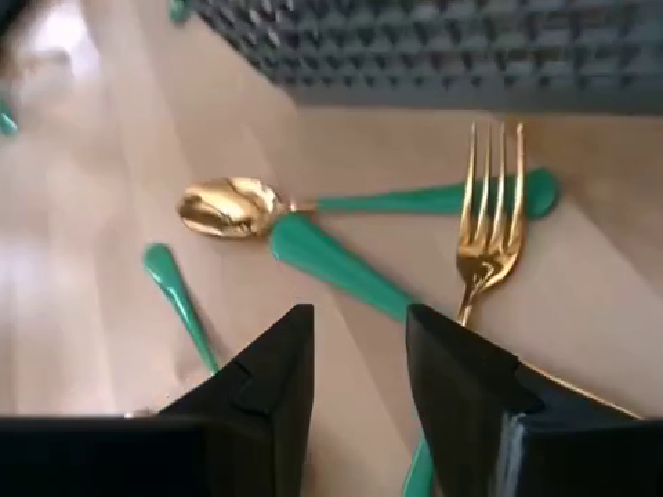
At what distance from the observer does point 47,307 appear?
0.991 ft

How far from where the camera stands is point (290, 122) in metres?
0.229

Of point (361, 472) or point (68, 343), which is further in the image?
point (68, 343)

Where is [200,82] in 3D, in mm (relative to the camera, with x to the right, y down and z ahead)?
(-84, -107, 284)

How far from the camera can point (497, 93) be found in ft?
0.511

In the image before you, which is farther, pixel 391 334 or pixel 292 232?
pixel 292 232

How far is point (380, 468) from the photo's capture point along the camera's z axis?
157mm

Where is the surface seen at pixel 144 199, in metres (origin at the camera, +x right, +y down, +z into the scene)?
(-0.119, -0.031, 0.279)

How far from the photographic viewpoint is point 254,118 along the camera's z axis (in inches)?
9.67

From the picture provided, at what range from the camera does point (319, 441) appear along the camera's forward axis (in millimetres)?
171

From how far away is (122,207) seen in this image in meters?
0.290

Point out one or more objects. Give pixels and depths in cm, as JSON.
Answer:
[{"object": "gold fork", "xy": [491, 220], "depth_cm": 15.8}, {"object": "gold spoon", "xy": [228, 207], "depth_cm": 21.9}]

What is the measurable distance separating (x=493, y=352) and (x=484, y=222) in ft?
0.302

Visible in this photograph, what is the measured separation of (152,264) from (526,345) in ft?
0.654

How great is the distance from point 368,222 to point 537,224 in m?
0.065

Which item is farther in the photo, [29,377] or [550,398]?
[29,377]

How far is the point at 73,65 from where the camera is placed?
16.26 inches

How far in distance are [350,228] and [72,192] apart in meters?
0.253
